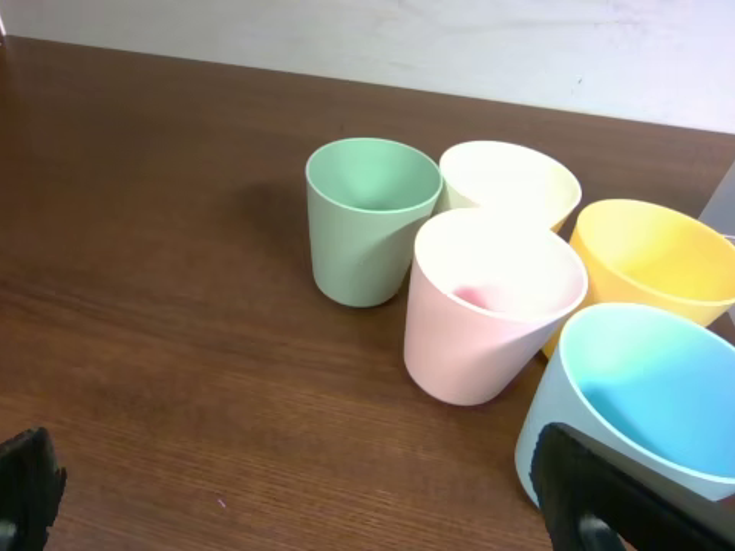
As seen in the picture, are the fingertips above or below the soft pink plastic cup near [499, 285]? In the picture, the fingertips are below the soft pink plastic cup near [499, 285].
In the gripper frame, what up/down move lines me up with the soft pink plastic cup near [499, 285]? Move the gripper 5.1 cm down.
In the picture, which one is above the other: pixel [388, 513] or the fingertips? The fingertips appear above pixel [388, 513] in the picture.
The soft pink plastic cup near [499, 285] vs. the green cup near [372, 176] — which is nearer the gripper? The soft pink plastic cup — that one's closer.
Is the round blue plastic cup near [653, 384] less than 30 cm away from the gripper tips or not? Yes
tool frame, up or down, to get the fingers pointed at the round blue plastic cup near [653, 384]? Move down.
